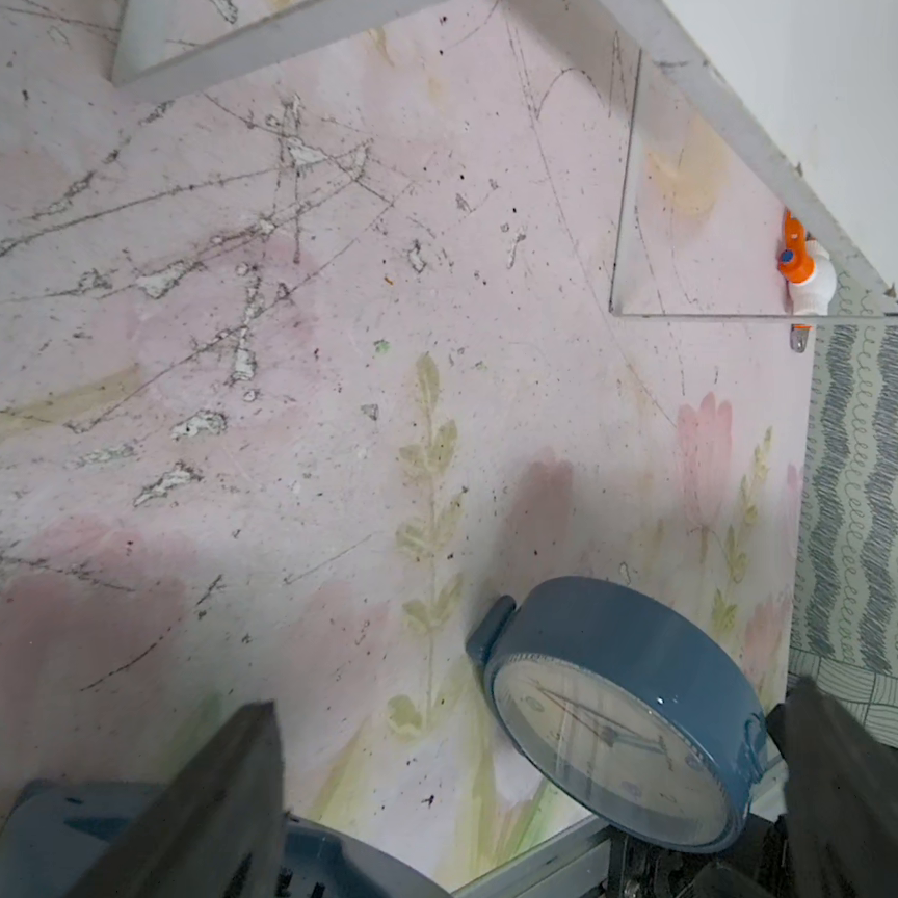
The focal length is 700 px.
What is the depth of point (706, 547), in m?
0.544
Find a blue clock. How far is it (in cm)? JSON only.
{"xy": [576, 670], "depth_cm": 28.1}
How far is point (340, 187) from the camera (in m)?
0.269
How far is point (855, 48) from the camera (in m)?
0.240
